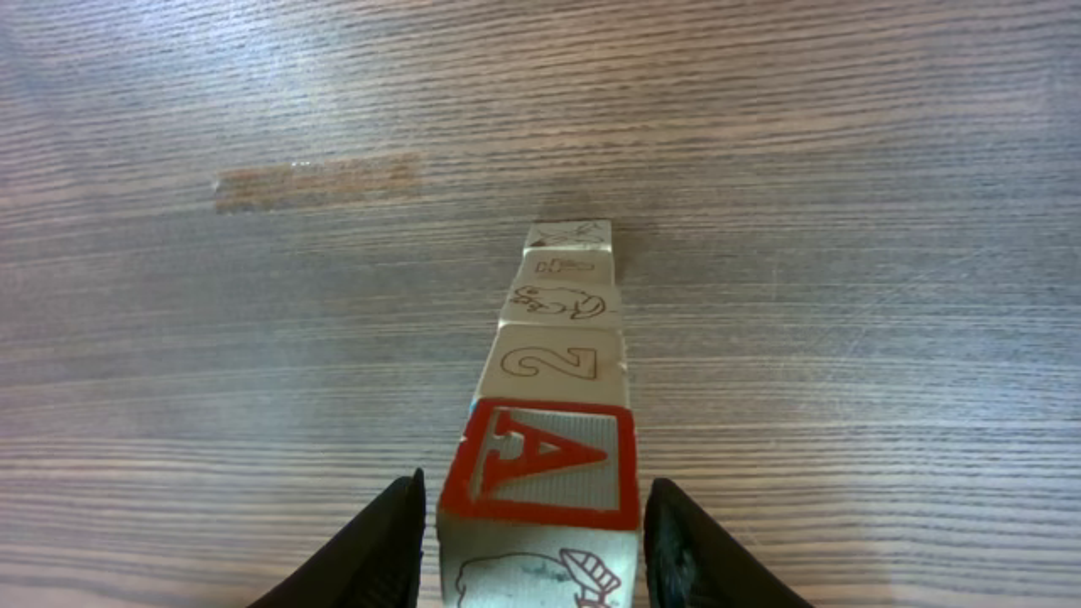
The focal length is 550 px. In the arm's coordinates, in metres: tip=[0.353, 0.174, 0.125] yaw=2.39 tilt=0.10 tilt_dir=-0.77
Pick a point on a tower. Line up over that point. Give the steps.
Tower: at (561, 358)
Going straight down, the gripper lands at: (534, 503)
Offset right in the picture ≈ 0.003 m
Offset up in the picture ≈ 0.012 m
Picture right, in the arm's axes = (cos(yaw), sin(yaw)) = (cos(2.39), sin(2.39)) = (-0.731, 0.683)
Picture up, in the arm's axes = (-sin(yaw), cos(yaw)) = (-0.683, -0.731)
Move = offset right × picture right + offset up × picture up = 0.003 × (-0.731, 0.683) + 0.012 × (-0.683, -0.731) = (-0.010, -0.007) m
Target = tip + move = (0.353, 0.174) + (-0.010, -0.007) = (0.343, 0.167) m
Distance to move = √((-0.010)² + (-0.007)²) = 0.012 m
Lined up already (within 0.02 m)? 0.012 < 0.02, so yes
